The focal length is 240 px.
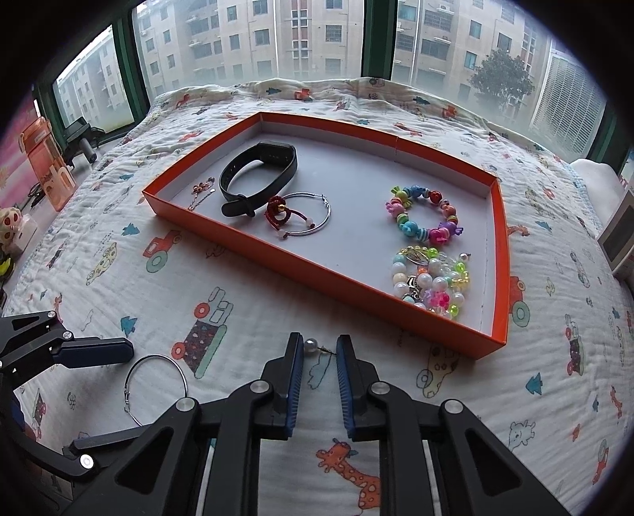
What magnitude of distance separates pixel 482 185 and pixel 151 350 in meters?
0.325

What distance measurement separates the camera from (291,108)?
0.342m

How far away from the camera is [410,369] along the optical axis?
0.398 ft

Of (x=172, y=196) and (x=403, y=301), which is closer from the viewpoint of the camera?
(x=403, y=301)

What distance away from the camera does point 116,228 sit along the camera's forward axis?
19.4 centimetres

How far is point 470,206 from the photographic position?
0.659 ft

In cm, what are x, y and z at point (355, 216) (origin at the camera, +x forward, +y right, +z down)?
(18.7, 3.0, -4.6)

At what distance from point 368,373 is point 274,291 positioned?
3.23 inches

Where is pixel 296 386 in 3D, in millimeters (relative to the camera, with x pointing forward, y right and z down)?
(88, -9, 44)

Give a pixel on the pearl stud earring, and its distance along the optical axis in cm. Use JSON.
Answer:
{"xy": [311, 344], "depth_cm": 12.9}

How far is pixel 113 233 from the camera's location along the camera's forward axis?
0.624 feet

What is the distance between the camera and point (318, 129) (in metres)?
0.255

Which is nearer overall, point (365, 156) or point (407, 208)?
point (407, 208)

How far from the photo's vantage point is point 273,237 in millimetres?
176

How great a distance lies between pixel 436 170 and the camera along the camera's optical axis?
22.1 cm

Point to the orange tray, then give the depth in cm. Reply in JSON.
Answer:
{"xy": [317, 278], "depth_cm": 13.5}

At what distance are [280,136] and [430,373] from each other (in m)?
0.304

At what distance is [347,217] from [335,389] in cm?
12.6

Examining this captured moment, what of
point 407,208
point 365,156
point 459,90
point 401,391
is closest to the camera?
point 401,391
